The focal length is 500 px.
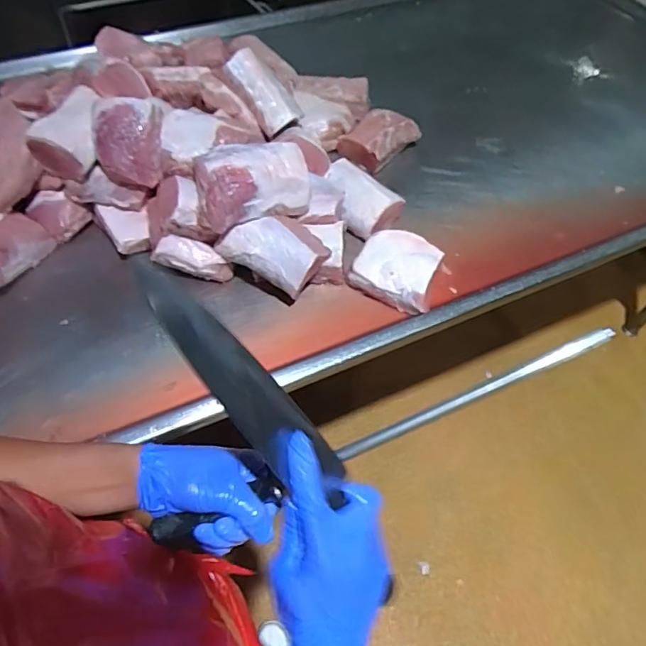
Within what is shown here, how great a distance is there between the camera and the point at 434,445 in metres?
1.634

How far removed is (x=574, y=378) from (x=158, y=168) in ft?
5.067

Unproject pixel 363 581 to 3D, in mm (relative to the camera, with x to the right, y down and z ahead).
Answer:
(31, 196, 378)

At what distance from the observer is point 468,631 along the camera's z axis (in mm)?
1352

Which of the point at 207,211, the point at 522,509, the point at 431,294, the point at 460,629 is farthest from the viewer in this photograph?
the point at 522,509

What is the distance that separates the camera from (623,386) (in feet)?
5.798

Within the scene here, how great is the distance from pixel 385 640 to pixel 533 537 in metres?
0.541

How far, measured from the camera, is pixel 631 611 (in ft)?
4.683

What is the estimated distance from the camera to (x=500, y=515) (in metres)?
1.530

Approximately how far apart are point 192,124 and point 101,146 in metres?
0.165

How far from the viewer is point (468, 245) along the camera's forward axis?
1.019 metres

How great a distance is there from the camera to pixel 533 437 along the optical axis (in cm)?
165.3

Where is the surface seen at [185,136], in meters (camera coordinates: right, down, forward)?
(-0.240, -0.325, 0.867)

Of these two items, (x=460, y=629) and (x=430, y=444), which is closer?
(x=460, y=629)

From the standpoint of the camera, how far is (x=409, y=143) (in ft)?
3.762

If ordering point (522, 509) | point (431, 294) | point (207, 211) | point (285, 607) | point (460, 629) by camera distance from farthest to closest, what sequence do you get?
point (522, 509), point (460, 629), point (431, 294), point (207, 211), point (285, 607)

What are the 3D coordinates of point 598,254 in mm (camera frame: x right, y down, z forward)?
(542, -135, 977)

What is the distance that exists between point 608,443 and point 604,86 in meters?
1.120

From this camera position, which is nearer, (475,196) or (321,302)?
(321,302)

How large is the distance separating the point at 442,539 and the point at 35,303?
1276 mm

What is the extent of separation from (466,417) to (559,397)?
0.340 meters

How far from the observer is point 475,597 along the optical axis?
1405 millimetres

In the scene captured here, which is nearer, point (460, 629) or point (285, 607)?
point (285, 607)
